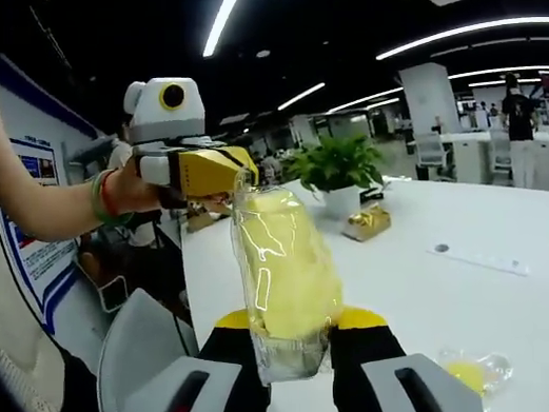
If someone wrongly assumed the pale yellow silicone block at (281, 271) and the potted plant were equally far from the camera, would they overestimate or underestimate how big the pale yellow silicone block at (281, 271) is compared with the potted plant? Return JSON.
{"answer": "overestimate"}
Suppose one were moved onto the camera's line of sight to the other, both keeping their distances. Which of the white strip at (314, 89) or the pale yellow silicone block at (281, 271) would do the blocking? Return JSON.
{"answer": "the pale yellow silicone block"}
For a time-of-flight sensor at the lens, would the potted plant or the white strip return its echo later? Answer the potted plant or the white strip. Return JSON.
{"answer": "the white strip"}
